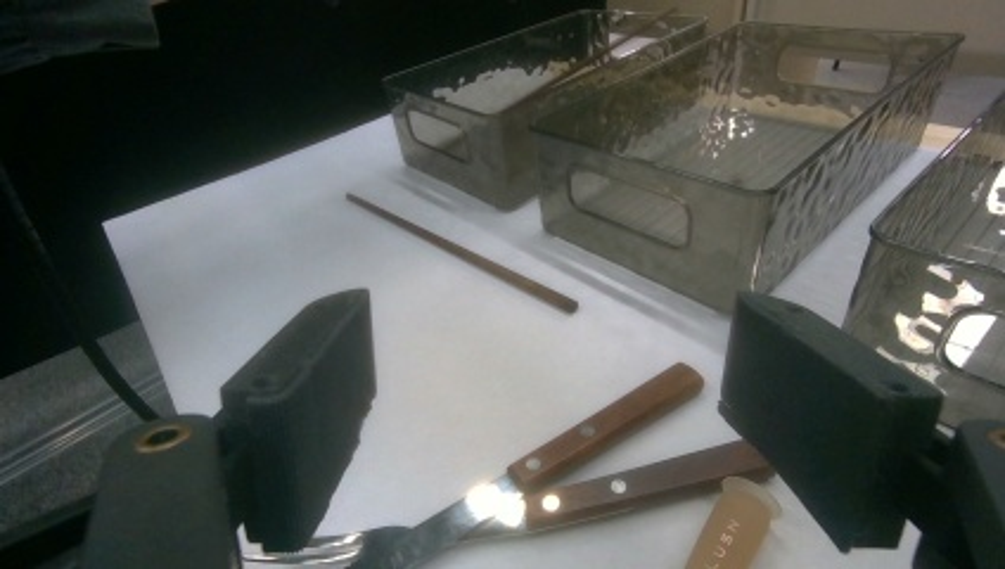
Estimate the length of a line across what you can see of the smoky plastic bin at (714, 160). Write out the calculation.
Actual span ≈ 27.3 cm
Opposite edges: (571, 243), (948, 65)
Apparent span = √((948 − 571)² + (243 − 65)²) = 417 px
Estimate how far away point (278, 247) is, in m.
0.397
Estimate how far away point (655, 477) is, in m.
0.199
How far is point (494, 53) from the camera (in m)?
0.502
